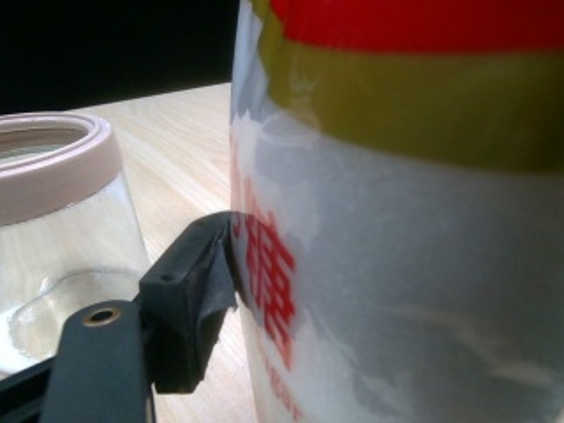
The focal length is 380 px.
Q1. Relative to the camera, is the surface at (43, 348) farther off than the surface at (73, 161)?
A1. yes

Q2. The surface at (39, 311) nearer to the lens than the surface at (62, 23)?
A2. yes

Q3. Guess how far the surface at (25, 212) is from the lens. I need it in cm.
A3. 14 centimetres

Q4. What depth does the camera see the surface at (22, 367) at (cm)?
A4. 17 centimetres

